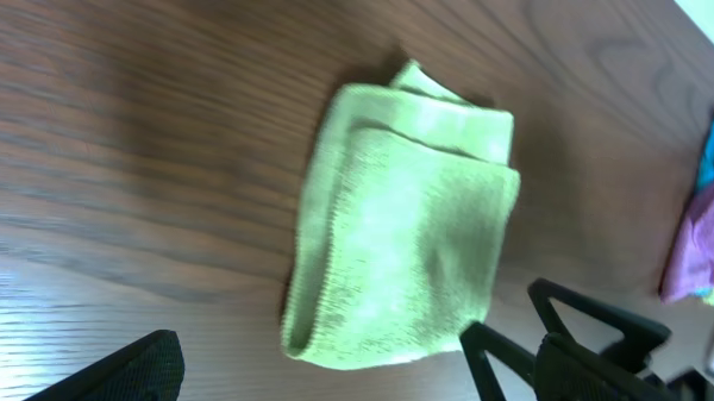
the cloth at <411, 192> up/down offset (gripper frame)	Down: 25 millimeters
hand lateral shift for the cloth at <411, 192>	Right: 37 millimeters
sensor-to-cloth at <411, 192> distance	250 millimeters
